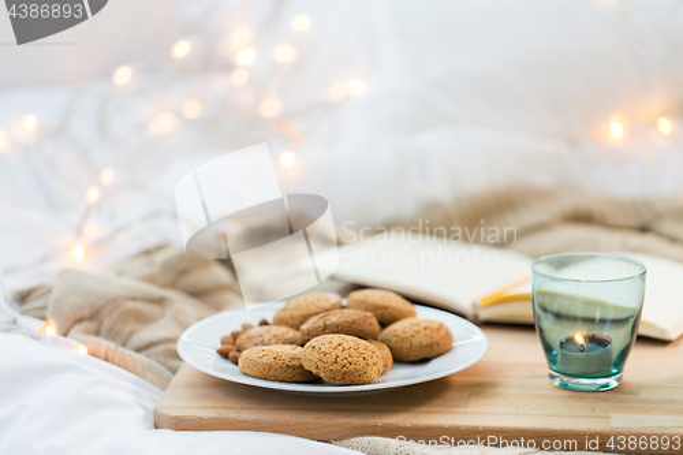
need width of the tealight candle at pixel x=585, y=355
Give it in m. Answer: Something like 0.036 metres.
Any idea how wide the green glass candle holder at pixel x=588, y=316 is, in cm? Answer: Best guess: 7.0 centimetres.
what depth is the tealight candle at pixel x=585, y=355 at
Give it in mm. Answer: The depth is 631 millimetres.
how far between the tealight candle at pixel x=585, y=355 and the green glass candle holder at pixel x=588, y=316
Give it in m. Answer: Roughly 0.028 metres in a straight line.
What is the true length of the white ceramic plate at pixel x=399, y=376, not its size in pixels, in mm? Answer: I make the white ceramic plate at pixel x=399, y=376 about 216 millimetres.
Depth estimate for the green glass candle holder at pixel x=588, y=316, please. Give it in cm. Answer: Estimated at 62.5 centimetres.
